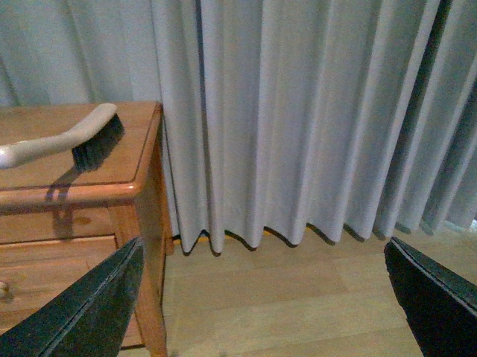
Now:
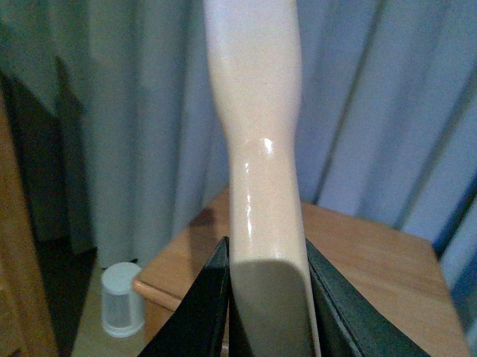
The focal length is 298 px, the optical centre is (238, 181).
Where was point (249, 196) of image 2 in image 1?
out of view
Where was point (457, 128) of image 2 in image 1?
out of view
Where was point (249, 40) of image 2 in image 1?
out of view
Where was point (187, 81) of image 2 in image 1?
out of view
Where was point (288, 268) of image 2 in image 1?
moved
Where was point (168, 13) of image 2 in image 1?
out of view
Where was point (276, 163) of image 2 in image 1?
out of view
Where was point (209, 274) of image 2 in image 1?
on the gripper
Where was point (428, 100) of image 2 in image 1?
out of view
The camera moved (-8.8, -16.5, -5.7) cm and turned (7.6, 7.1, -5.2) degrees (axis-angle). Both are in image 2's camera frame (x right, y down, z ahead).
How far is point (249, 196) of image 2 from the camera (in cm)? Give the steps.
Match in image 1: out of view, so can't triangulate
Depth by eye ≈ 8.8 cm
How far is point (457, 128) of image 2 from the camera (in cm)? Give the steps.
Match in image 1: out of view, so can't triangulate
Depth by eye ≈ 49.0 cm
